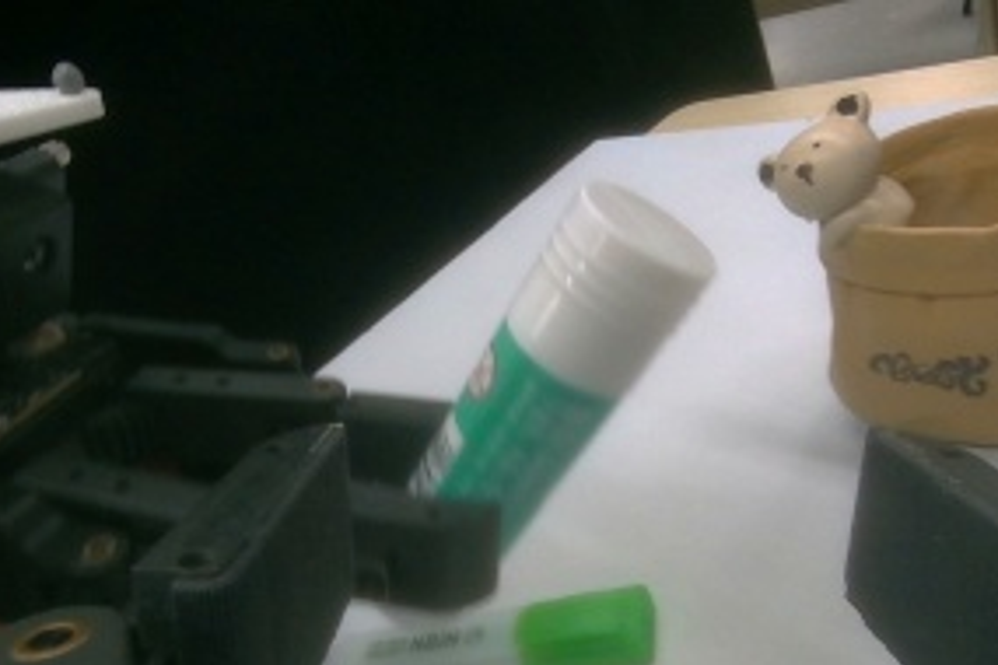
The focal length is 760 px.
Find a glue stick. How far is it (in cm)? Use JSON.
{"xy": [621, 271], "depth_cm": 11.3}
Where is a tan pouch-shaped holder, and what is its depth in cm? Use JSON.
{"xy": [982, 295], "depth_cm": 19.2}
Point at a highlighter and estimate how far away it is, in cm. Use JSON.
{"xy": [579, 635], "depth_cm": 22.7}
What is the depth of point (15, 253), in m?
0.15
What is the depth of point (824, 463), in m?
0.25
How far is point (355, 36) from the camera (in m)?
1.05
